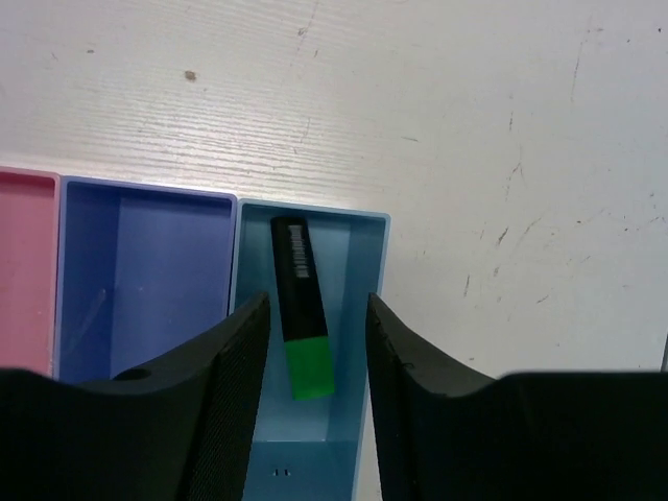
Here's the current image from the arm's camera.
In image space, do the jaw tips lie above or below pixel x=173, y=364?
above
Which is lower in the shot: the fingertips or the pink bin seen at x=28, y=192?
the fingertips
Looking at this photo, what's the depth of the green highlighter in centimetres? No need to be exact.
around 25 cm
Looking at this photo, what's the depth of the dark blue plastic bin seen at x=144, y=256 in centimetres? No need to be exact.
around 25 cm
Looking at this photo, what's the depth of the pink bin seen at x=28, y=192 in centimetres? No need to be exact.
around 23 cm
